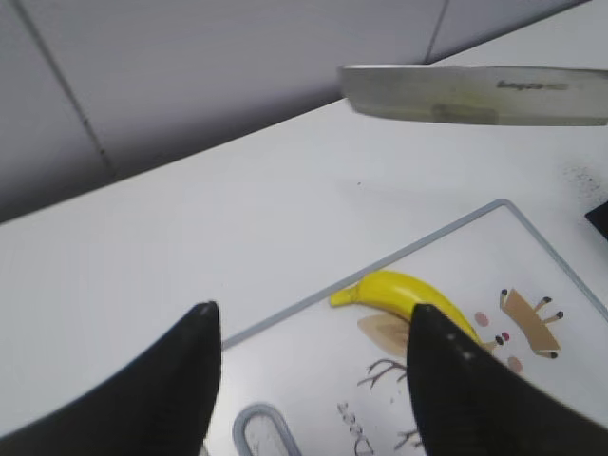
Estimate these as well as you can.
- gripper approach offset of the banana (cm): 22.9
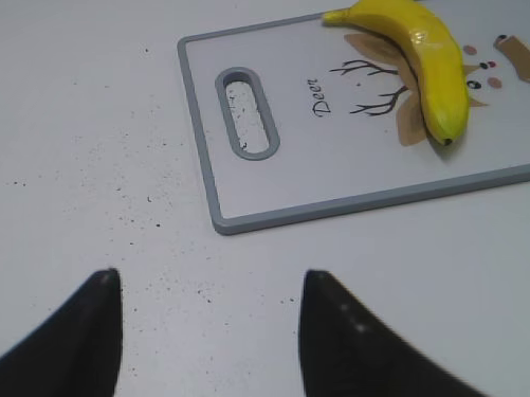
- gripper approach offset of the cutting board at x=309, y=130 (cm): 29.5
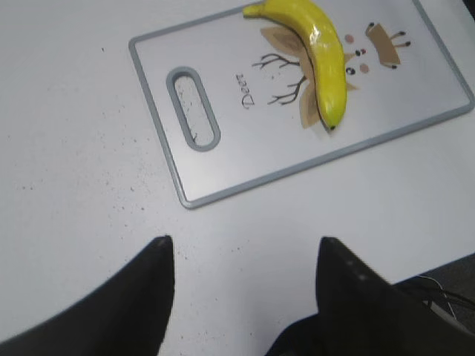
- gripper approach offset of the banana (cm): 32.2
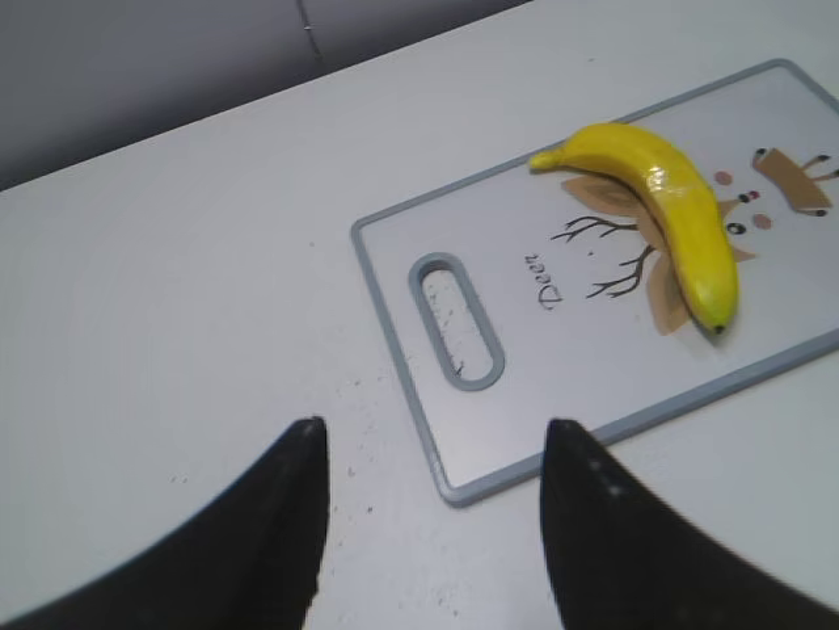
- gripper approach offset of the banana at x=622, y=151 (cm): 32.3
